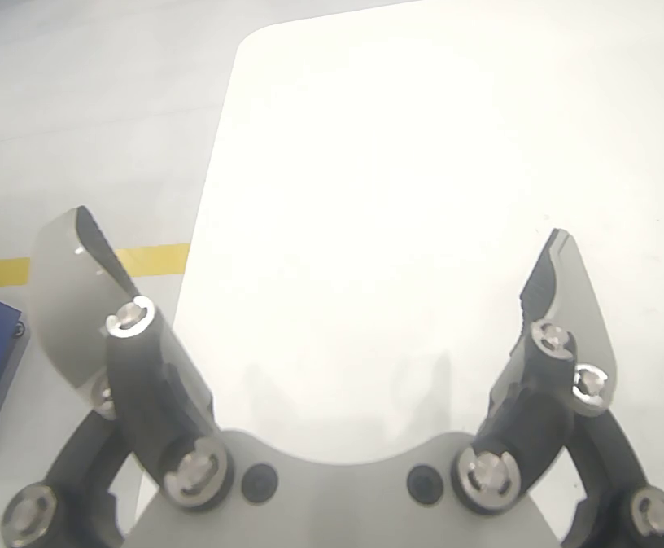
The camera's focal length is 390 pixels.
measured depth of the spot at (635, 159)	30.6 cm.
depth gap the spot at (216, 1) vs the spot at (260, 138)	159.1 cm.
the spot at (116, 67) observed depth	188.4 cm.
measured depth of the spot at (41, 538)	7.0 cm.
the spot at (658, 531) camera range	6.6 cm.
estimated depth of the spot at (141, 383)	8.0 cm.
